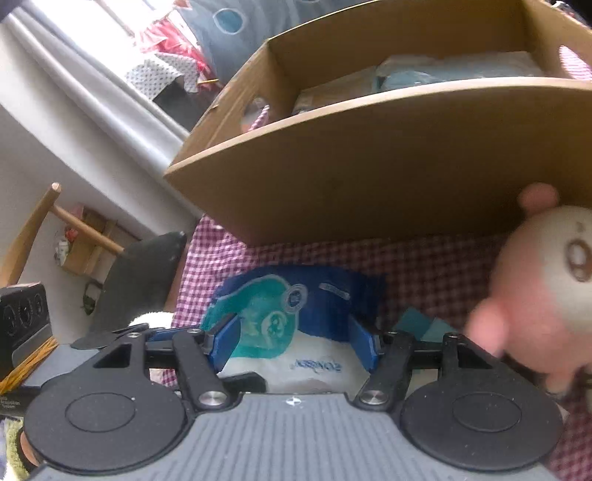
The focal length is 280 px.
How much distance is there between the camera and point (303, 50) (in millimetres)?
303

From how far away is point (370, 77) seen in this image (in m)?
0.291

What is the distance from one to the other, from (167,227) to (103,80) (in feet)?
2.333

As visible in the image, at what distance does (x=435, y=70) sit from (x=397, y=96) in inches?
9.18

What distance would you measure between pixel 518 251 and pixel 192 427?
5.20 inches

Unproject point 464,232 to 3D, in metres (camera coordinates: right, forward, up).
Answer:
(0.118, 0.167, 0.014)

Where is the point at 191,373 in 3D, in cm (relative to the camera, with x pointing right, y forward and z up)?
(-2.7, 6.3, -3.1)

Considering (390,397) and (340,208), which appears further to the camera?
(340,208)

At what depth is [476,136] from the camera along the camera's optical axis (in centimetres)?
10.1

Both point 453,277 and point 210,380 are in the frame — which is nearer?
point 210,380

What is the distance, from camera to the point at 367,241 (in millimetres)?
206

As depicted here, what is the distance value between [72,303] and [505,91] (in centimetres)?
162.5

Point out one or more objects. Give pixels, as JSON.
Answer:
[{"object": "plush toy", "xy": [547, 273]}]

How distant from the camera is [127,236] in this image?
3.675 ft

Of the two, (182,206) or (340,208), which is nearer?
(340,208)

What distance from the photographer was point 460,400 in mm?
49

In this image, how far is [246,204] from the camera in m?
0.200

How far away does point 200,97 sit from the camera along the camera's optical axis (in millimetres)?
1375
